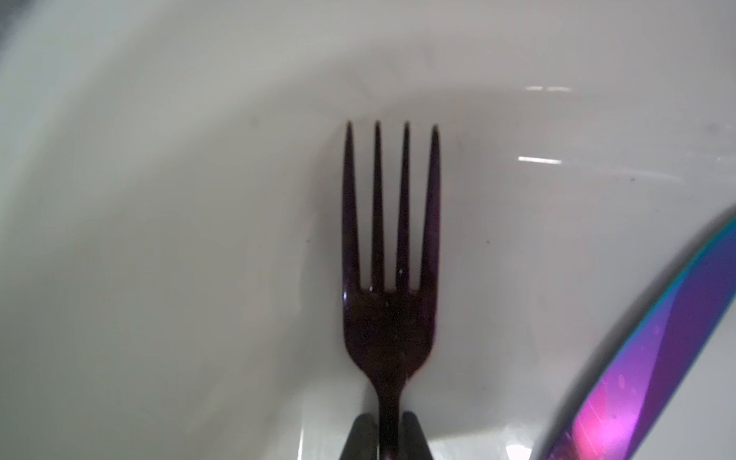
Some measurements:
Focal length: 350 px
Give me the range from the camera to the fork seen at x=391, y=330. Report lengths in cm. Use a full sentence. Along the camera's viewing axis, the fork seen at x=391, y=330 is 8.8 cm out.
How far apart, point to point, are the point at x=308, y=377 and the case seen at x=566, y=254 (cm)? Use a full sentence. The camera can't see the case from here.
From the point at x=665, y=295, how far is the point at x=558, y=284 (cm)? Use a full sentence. The distance of the point at x=665, y=295 from the point at x=558, y=284 is about 2.5 cm.
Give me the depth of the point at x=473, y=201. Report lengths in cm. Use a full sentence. Relative to the camera, the point at x=473, y=201 sits at a depth of 8.5 cm.
